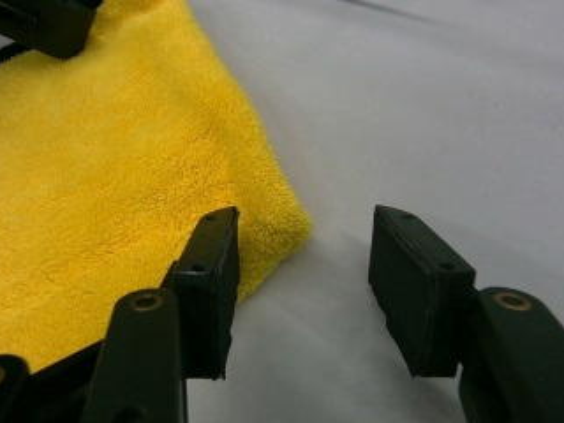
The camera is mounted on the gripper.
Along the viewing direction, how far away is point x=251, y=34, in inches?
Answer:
Somewhere near 7 in.
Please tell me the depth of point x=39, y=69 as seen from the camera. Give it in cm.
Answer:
Point x=39, y=69 sits about 16 cm away.
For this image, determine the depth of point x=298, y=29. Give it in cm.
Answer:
17 cm or so.
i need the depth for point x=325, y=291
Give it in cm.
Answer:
Roughly 11 cm from the viewpoint.
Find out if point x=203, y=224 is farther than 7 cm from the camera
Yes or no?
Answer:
Yes.
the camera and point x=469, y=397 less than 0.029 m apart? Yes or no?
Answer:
No.
